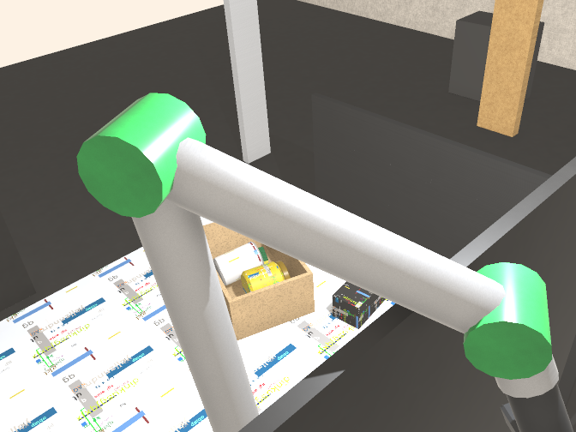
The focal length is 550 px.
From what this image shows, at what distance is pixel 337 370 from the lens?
0.49 meters

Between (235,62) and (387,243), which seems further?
(235,62)

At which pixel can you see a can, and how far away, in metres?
[237, 262], 1.346 metres

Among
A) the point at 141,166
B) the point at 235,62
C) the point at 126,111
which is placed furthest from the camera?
the point at 235,62

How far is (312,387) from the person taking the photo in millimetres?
477

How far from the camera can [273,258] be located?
4.854 feet

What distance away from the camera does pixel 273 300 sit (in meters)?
1.24

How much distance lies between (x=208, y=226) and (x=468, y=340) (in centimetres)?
98.0

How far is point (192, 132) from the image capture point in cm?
47.8

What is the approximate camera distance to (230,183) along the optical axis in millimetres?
462

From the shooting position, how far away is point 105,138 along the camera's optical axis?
0.42m

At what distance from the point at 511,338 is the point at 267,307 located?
78.5cm

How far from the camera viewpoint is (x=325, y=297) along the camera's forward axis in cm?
134.8

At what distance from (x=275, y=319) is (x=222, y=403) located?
657mm

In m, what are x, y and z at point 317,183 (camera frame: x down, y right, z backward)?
(-0.119, 0.106, -1.995)

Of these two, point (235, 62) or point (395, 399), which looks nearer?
point (395, 399)

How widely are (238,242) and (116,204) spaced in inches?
40.38

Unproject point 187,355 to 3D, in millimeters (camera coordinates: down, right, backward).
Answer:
(146, -106, -582)
